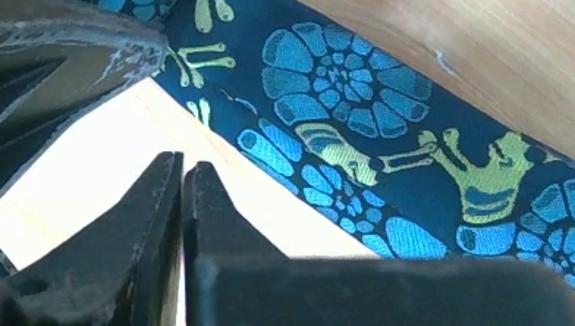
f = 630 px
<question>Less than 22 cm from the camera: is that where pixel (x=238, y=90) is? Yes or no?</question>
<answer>Yes.</answer>
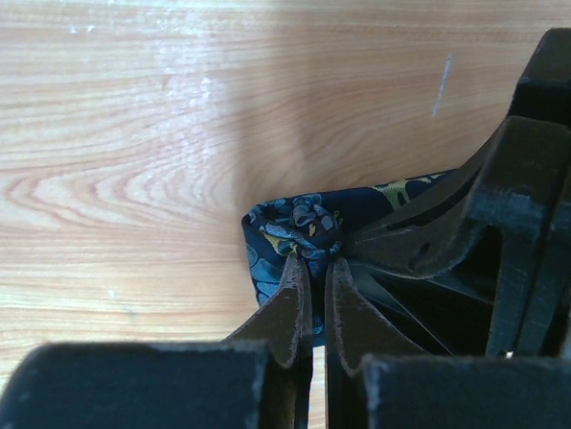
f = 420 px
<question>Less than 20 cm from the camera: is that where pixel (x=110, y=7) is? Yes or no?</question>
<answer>Yes.</answer>
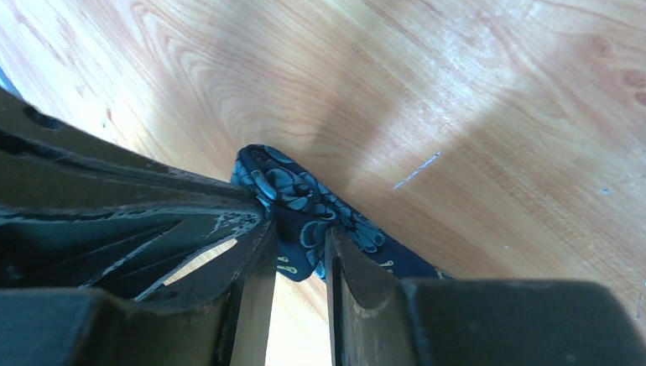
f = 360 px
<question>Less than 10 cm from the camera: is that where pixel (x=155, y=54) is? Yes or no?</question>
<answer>No.</answer>
